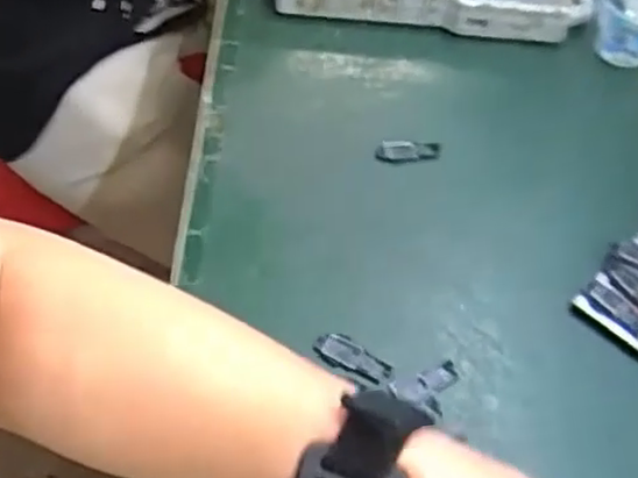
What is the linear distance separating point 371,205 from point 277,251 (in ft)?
0.21

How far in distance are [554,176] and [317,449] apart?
28.9cm

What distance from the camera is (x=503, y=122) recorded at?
0.51 meters

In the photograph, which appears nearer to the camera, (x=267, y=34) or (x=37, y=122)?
(x=267, y=34)

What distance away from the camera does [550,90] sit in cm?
53.6

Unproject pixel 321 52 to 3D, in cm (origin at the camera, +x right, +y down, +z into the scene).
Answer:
(0.2, -12.6, 53.9)

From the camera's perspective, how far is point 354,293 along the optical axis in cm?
41.7

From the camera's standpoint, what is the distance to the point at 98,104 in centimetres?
73.5

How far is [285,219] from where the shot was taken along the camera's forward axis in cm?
44.5

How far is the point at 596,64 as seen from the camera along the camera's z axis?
0.56m

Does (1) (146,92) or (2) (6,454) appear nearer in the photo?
(1) (146,92)

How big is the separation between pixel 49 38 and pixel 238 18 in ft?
0.76

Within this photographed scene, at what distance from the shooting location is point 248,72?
1.711ft

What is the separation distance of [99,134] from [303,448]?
1.805ft

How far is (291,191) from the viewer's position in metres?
0.46

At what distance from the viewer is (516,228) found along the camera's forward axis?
1.491 ft

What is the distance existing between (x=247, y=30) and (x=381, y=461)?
0.38 metres

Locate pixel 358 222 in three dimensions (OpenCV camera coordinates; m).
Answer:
(0.022, -0.009, 0.447)

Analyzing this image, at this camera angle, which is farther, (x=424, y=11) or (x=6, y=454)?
(x=6, y=454)

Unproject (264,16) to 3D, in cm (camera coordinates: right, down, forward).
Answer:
(-3.8, -15.6, 55.8)

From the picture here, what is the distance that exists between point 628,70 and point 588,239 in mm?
176

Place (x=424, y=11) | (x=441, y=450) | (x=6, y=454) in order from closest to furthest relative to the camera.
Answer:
(x=441, y=450), (x=424, y=11), (x=6, y=454)

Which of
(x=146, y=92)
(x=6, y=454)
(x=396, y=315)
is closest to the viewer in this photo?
(x=396, y=315)
